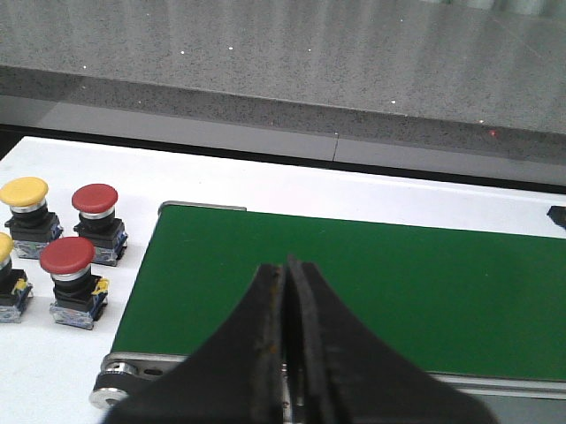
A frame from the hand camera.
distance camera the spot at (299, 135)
Around 57.1 cm

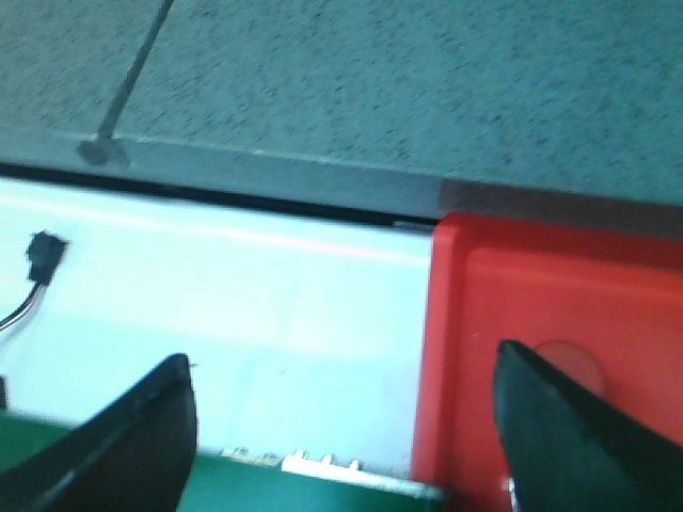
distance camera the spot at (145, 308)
Around 37.7 cm

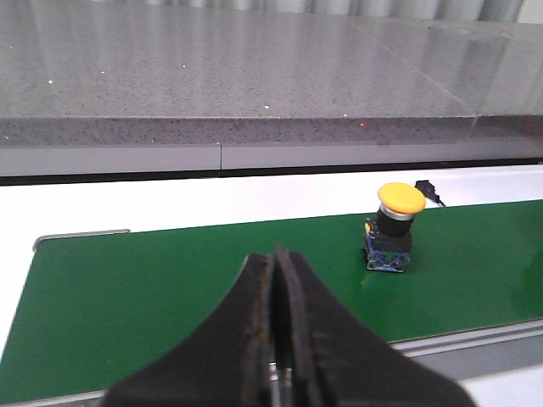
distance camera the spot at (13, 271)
Around 42.4 cm

